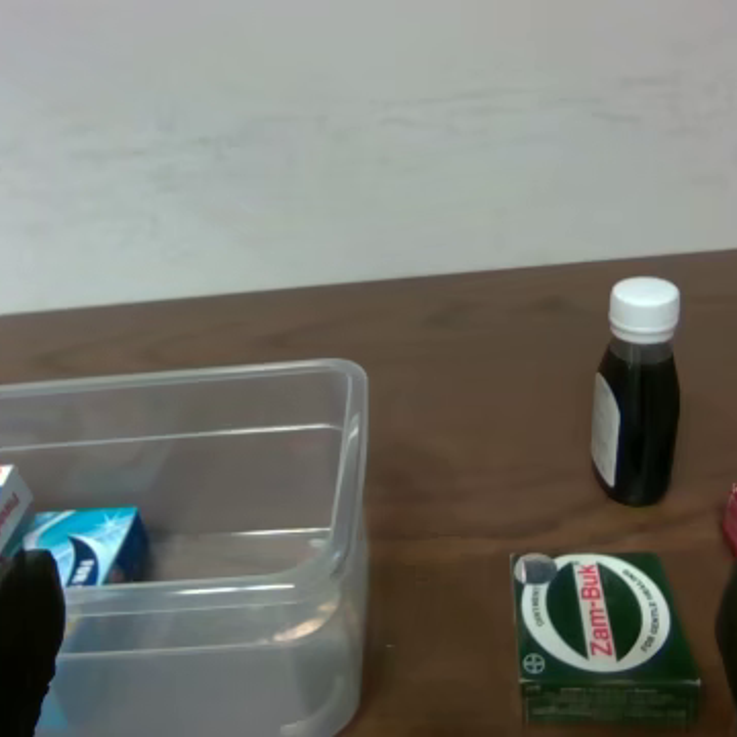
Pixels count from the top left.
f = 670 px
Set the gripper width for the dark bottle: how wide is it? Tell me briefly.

To grasp the dark bottle, the gripper must open about 1.4 inches.

